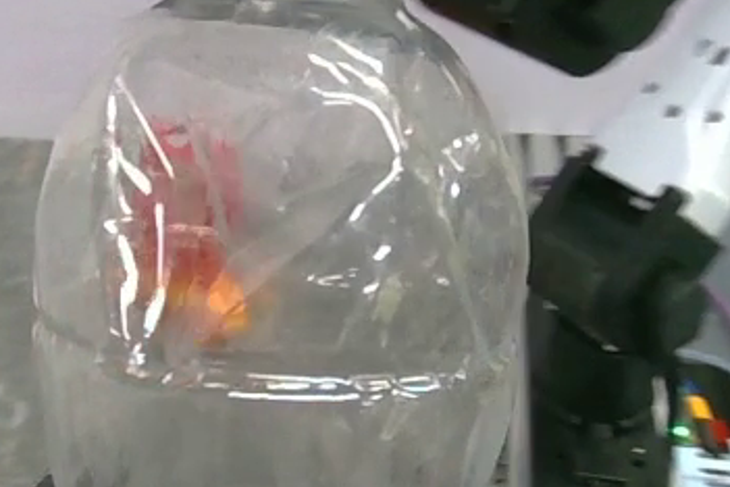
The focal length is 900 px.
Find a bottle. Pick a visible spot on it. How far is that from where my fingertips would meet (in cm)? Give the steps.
Where the fingertips would meet: pixel (262, 454), depth: about 14.9 cm
Bottle: pixel (281, 250), depth: about 8.3 cm
Forward = object depth - fingertip depth = 8.3 - 14.9 = -6.6 cm
Right of the fingertips: about 0.3 cm
Down from the fingertips: about -2.7 cm
Straight-line distance = sqrt(forward^2 + right^2 + down^2) = sqrt((-6.6)^2 + 0.3^2 + (-2.7)^2) = 7.1 cm
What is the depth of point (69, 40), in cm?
74.9
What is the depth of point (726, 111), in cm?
39.0
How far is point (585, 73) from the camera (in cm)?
28.2
